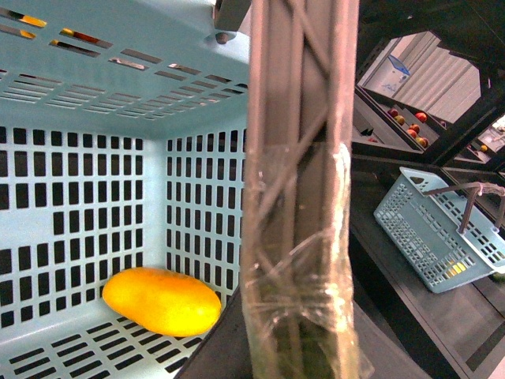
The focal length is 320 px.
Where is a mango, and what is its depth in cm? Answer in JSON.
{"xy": [170, 303], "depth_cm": 30.0}
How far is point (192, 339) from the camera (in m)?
0.292
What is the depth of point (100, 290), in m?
0.333
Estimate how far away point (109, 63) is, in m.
0.176
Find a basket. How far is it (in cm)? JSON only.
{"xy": [453, 246], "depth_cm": 85.7}
